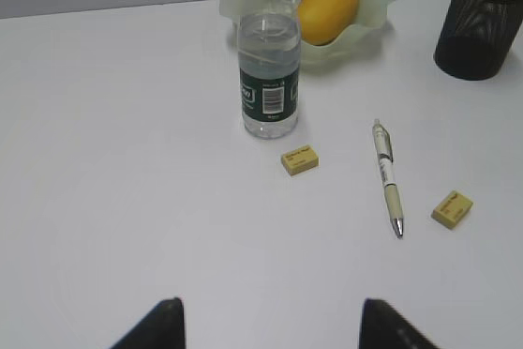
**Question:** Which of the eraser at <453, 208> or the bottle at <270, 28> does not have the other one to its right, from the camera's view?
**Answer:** the eraser

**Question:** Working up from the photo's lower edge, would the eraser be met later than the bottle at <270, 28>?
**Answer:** no

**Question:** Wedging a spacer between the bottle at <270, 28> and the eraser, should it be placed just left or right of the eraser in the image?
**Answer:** left

